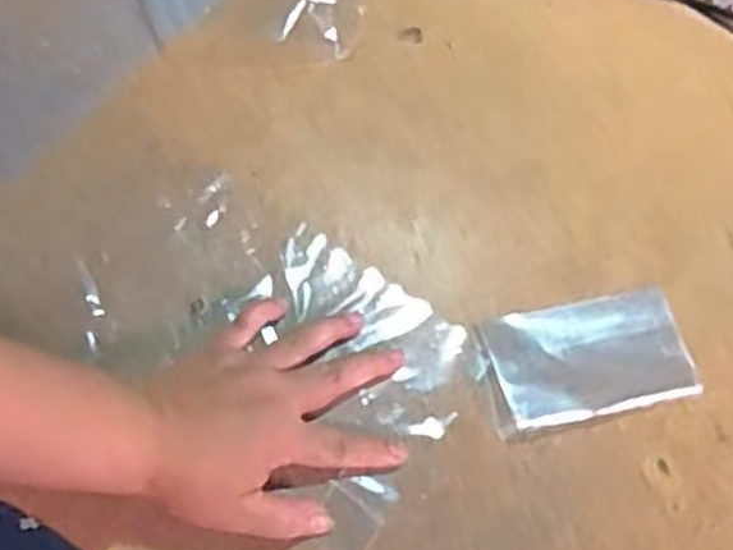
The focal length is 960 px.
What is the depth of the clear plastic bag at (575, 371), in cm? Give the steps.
Edges: (490, 381), (684, 338)
Actual size ≈ 10.8 cm
Size in the image = √((684 - 490)² + (381 - 338)²) = 199 px
Distance = focal length · actual size / size in the image = 960 · 10.8 / 199 = 52.1 cm
